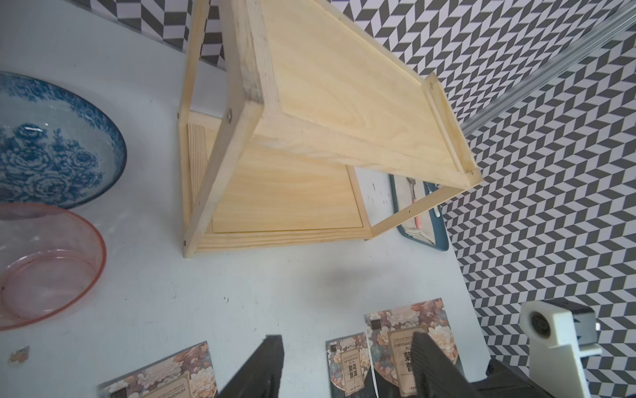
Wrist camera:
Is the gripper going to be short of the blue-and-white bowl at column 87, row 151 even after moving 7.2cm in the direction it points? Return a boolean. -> true
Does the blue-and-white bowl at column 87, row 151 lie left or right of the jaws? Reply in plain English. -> It's left for the blue-and-white bowl at column 87, row 151.
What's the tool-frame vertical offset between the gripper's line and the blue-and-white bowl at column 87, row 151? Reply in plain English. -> 4.0cm up in the tool frame.
